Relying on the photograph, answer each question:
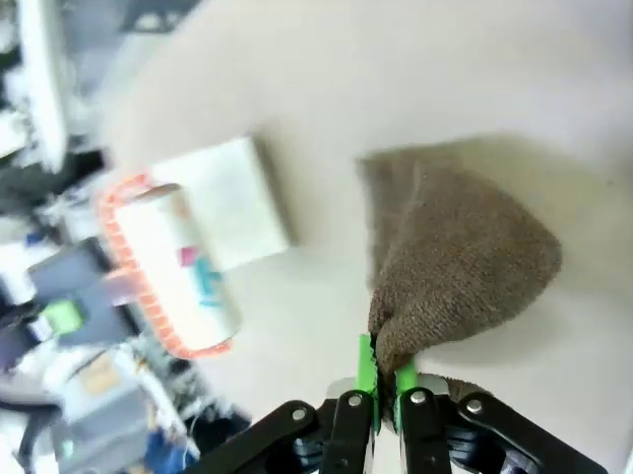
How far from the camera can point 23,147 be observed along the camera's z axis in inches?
120.80

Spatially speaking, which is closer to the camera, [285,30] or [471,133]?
[471,133]

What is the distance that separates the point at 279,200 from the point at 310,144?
0.07m

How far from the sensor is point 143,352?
1906mm

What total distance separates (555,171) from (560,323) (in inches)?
3.45

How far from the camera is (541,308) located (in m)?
0.18

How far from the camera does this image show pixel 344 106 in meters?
0.23

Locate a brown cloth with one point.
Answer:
(461, 253)

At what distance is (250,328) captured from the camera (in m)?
0.46

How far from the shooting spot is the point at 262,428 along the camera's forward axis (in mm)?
87

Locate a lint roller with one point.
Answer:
[176, 268]

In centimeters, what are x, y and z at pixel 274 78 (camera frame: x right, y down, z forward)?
(-3.1, -12.0, 26.4)

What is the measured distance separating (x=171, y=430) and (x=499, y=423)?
2.52 metres

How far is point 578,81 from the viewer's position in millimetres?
130

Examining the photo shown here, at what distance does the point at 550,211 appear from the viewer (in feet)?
0.54

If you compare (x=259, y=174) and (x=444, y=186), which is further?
(x=259, y=174)

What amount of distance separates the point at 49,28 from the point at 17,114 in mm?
2975

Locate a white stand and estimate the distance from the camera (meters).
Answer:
(224, 204), 0.292 meters

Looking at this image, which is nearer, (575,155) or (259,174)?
(575,155)

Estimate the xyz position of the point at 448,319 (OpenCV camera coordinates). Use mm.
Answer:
(51, 31, 134)
